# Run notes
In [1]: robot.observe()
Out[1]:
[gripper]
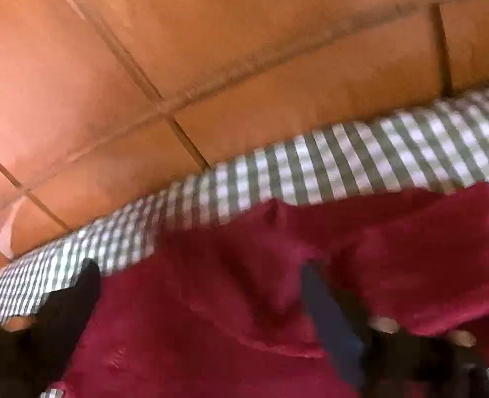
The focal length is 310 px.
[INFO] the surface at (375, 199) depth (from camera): 27.7 cm.
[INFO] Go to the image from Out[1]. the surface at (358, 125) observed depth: 33.8 cm.
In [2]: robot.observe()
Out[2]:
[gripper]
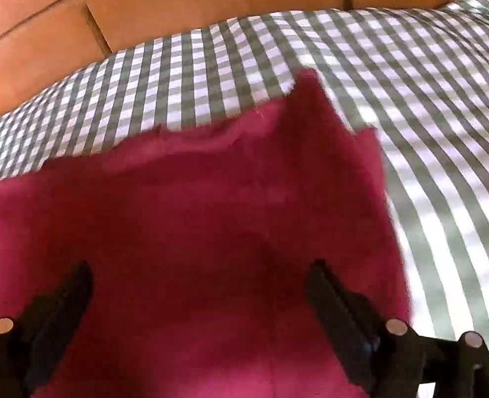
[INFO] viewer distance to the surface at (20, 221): 22.5 cm.
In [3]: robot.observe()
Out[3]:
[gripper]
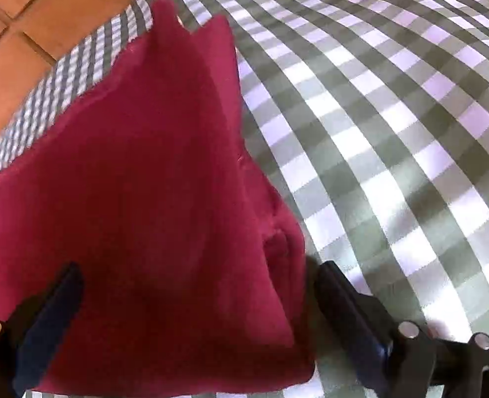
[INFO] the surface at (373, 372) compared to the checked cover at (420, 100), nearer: The surface at (373, 372).
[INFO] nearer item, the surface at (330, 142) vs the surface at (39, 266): The surface at (330, 142).
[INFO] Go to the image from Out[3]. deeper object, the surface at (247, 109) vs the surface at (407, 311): The surface at (247, 109).
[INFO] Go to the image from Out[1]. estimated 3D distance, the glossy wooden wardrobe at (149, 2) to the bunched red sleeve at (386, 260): 36.5 cm.
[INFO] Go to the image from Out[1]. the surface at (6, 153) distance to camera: 45.4 cm.
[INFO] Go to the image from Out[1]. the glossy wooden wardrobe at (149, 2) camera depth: 29.1 cm.
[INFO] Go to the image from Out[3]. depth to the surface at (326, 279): 10.6 cm.
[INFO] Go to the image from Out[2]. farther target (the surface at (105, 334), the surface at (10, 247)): The surface at (10, 247).
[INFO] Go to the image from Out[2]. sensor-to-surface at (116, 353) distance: 15.2 cm.
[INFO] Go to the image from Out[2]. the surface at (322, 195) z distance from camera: 17.5 cm.
